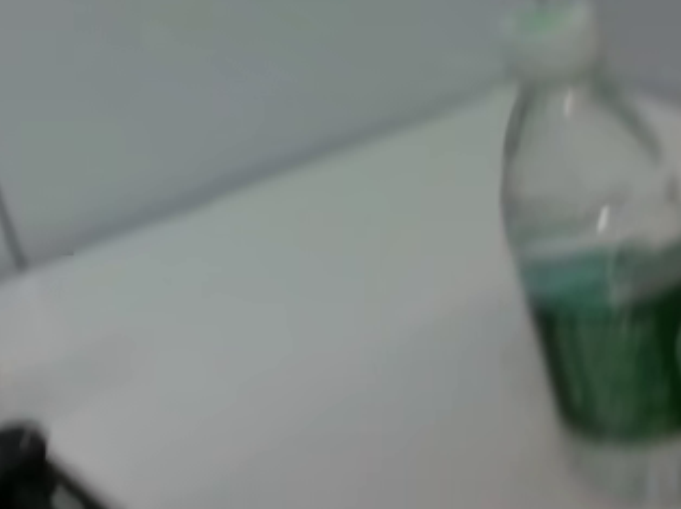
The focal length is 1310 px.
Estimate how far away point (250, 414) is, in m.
0.596
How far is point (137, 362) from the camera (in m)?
0.679
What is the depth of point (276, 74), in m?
0.885
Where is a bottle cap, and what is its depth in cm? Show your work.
Pixel: (551, 44)
Edge pixels: (504, 48), (598, 32)
Apparent span = sqrt((598 - 504)^2 + (48 - 32)^2) = 95 px
Physical span ≈ 3.0 cm
Distance from the camera = focal length * physical span / apparent span = 1310 * 3.0 / 95 = 41.4 cm
